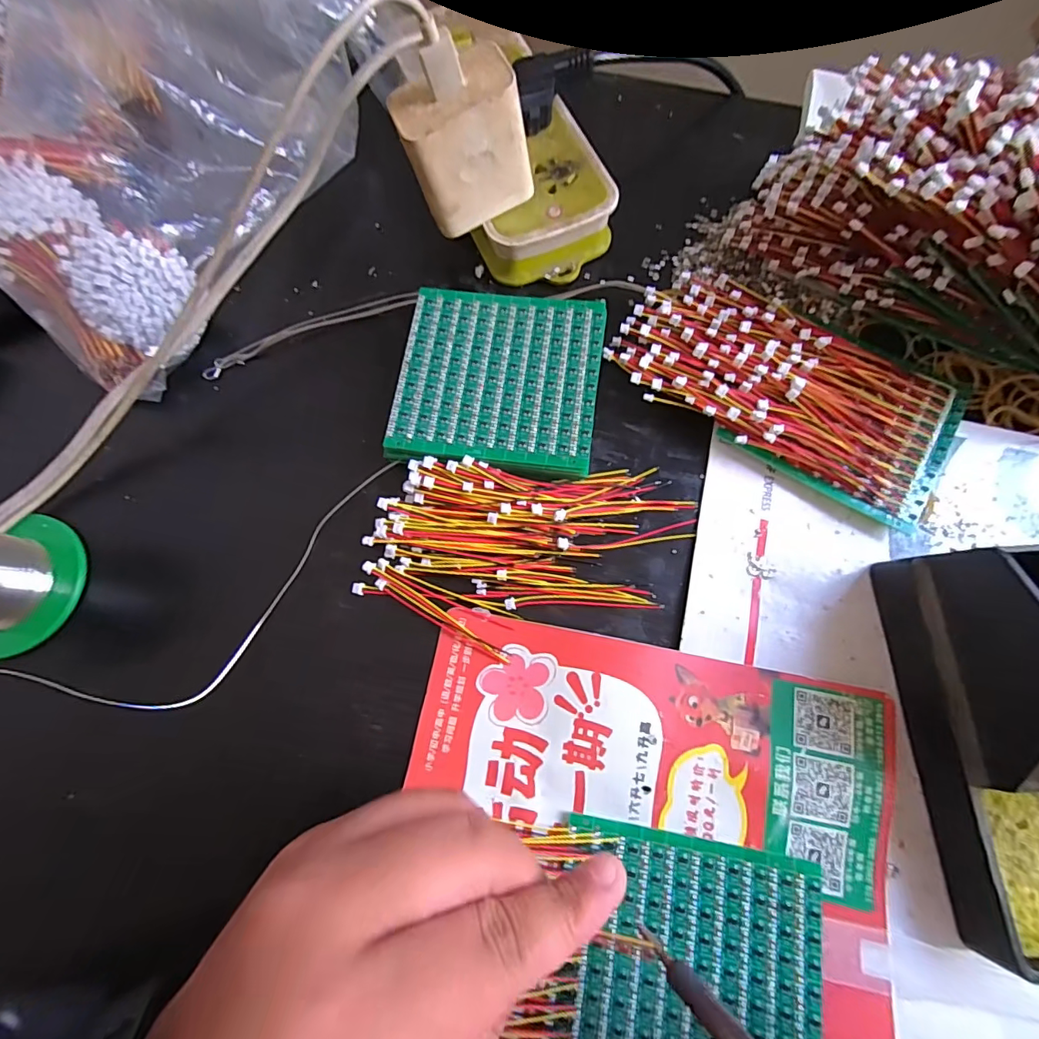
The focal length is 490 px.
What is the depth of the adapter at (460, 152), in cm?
23.1
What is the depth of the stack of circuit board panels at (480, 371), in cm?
25.3
